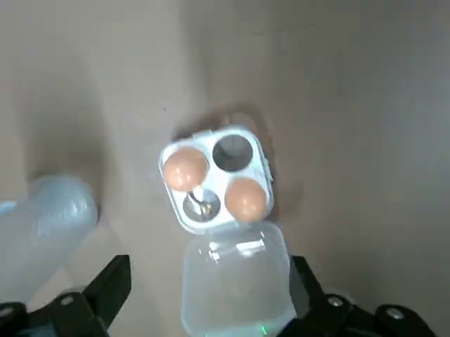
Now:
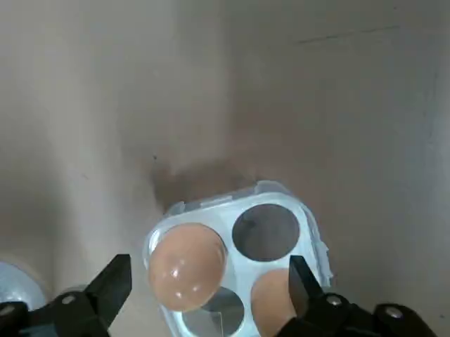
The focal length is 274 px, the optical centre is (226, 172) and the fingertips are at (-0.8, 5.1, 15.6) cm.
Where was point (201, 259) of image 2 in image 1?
[192, 163]
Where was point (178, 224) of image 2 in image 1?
[180, 147]
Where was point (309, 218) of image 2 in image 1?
[258, 144]
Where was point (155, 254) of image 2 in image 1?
[166, 162]
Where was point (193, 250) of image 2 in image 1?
[188, 159]
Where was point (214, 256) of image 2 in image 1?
[200, 163]
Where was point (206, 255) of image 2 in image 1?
[195, 162]
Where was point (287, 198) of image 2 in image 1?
[245, 130]
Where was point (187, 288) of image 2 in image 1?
[184, 179]
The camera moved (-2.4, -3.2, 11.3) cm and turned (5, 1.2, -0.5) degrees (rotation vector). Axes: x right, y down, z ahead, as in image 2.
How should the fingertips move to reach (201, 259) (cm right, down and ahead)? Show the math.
In image 1: (192, 163)
Lens distortion: small
With the camera's turn undone = (192, 163) rotated by (-5, -1.2, 0.5) degrees = (186, 187)
Parallax in y = 187 - 259 = -72 px
Pixels from centre = 187 - 172 = 15 px
Depth = (focal length × move down - pixels from centre × move ahead) / parallax = (274 × (-3.2) - 15 × 11.3) / (-72) = (-876.8 - 169.5) / (-72) = -1046.3 / (-72) = 14.5 cm
Right of the camera = (x - centre x) × depth / focal length = (201 - 226) × 14.5 / 274 = -1.3 cm
Down from the camera = (y - centre y) × depth / focal length = (259 - 172) × 14.5 / 274 = 4.6 cm
Offset = (right, down, depth) - fingertips = (-1.3, 4.6, 14.5) - (-0.8, 5.1, 15.6) = (-0.5, -0.5, -1.1) cm
Between the fingers? yes
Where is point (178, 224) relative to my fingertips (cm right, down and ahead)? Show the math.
In image 1: (180, 147)
Lens distortion: small
With the camera's turn undone = (180, 147) rotated by (-5, -1.2, 0.5) degrees = (174, 171)
Parallax in y = 171 - 224 = -53 px
Pixels from centre = 171 - 172 = -1 px
Depth = (focal length × move down - pixels from centre × move ahead) / parallax = (274 × (-3.2) - (-1) × 11.3) / (-53) = (-876.8 - (-11.3)) / (-53) = -865.5 / (-53) = 16.3 cm
Right of the camera = (x - centre x) × depth / focal length = (178 - 226) × 16.3 / 274 = -2.9 cm
Down from the camera = (y - centre y) × depth / focal length = (224 - 172) × 16.3 / 274 = 3.1 cm
Offset = (right, down, depth) - fingertips = (-2.9, 3.1, 16.3) - (-0.8, 5.1, 15.6) = (-2.1, -2.0, 0.7) cm
Between the fingers? no
